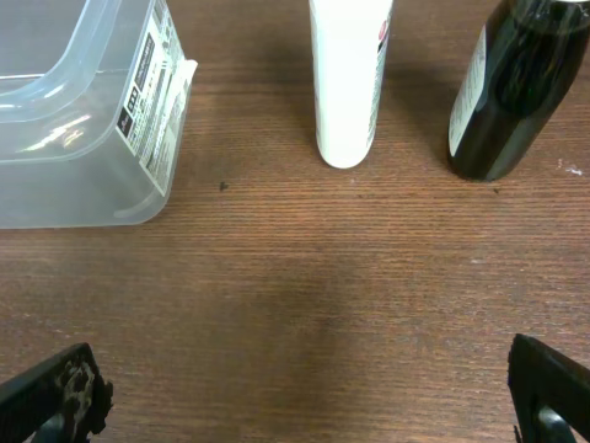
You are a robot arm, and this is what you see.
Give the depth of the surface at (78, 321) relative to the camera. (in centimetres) Estimated at 18.9 cm.
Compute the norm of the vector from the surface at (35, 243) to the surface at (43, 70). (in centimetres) The distance is about 12.9 cm.
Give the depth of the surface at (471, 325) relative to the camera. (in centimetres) It's 17.1 cm away.
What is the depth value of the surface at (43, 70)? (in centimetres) About 26.4 cm.
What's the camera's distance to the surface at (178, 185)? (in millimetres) 219 mm, roughly.
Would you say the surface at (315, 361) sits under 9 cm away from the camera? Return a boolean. false
